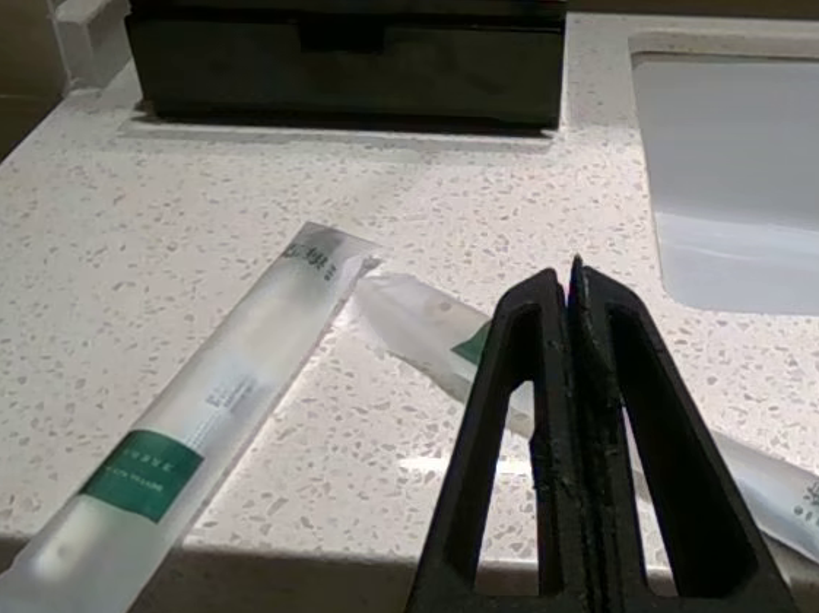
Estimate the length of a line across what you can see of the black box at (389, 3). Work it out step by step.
True size ≈ 21.0 cm
Opposite edges: (130, 3), (565, 3)
Apparent size = 565 − 130 = 435 px
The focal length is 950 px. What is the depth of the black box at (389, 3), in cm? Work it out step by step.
Distance from the camera = focal length × true size / apparent size = 950 × 21.0 / 435 = 45.9 cm
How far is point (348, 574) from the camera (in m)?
0.28
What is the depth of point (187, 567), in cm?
28.3
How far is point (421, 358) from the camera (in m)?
0.34
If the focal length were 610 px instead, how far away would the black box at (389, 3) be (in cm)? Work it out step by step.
Distance from the camera = focal length × true size / apparent size = 610 × 21.0 / 435 = 29.4 cm
